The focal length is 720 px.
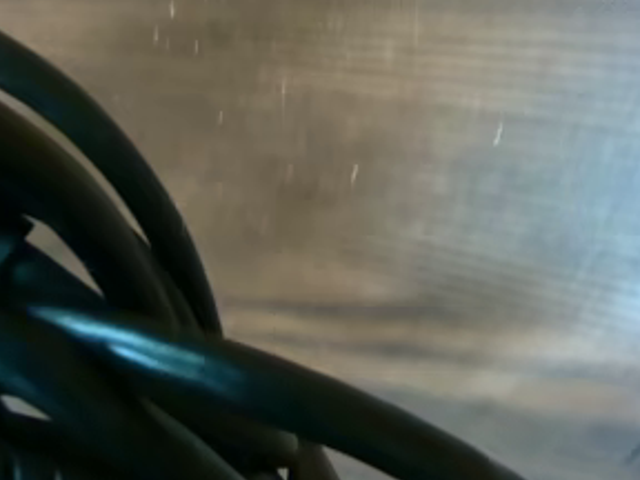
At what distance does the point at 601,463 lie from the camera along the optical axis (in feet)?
0.574

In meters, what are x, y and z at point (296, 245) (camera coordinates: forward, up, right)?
(0.219, -0.001, -0.007)

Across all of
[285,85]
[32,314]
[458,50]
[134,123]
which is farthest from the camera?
[134,123]

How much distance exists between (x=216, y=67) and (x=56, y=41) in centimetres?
8.6

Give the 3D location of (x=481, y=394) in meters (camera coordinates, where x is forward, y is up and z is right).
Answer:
(0.189, -0.039, 0.041)

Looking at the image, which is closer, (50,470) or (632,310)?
(50,470)

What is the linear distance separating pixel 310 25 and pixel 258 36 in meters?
0.019

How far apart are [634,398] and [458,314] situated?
0.045 metres

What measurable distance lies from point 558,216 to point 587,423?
0.050 meters

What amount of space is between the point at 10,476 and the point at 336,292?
0.478ft

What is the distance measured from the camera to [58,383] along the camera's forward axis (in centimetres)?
7.1

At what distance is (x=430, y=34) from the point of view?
0.205 metres

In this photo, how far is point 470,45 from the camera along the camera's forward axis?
19.9 centimetres

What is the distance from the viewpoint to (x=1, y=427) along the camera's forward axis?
0.232 feet

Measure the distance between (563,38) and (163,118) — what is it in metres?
0.134

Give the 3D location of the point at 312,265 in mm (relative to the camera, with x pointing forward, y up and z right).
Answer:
(216, -7, -3)

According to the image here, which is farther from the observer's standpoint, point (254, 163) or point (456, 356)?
point (254, 163)

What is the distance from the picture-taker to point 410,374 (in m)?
0.199

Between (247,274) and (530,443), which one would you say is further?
(247,274)

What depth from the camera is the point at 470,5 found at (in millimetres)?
200

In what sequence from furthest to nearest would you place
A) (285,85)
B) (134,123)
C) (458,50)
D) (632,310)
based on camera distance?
(134,123), (285,85), (458,50), (632,310)

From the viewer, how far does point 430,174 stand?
0.659 feet

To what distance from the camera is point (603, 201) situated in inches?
7.06
